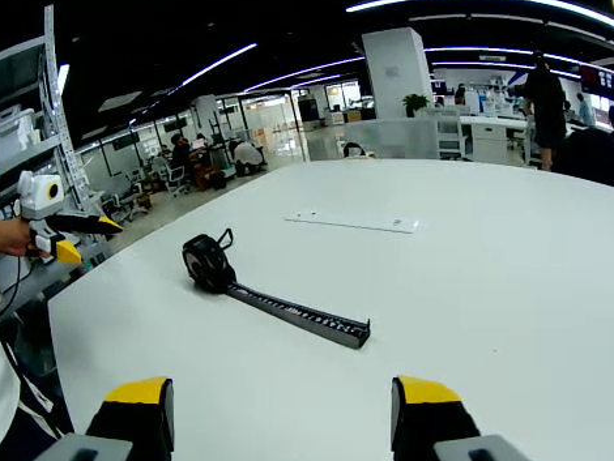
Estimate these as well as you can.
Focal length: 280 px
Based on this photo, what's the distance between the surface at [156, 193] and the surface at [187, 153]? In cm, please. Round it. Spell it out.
One hundred twenty-seven centimetres
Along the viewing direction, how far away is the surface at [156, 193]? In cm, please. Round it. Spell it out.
Five hundred five centimetres
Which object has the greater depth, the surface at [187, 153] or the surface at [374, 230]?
The surface at [187, 153]
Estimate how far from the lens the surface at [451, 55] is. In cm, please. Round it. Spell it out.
Four hundred seventy-seven centimetres
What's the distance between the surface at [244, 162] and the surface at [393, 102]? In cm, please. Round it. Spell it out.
Three hundred four centimetres
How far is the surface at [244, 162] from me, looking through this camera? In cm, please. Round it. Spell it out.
Four hundred eighty centimetres
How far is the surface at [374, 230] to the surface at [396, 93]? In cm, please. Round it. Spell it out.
Five hundred fourteen centimetres
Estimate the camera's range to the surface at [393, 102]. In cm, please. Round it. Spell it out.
Four hundred seventy-three centimetres
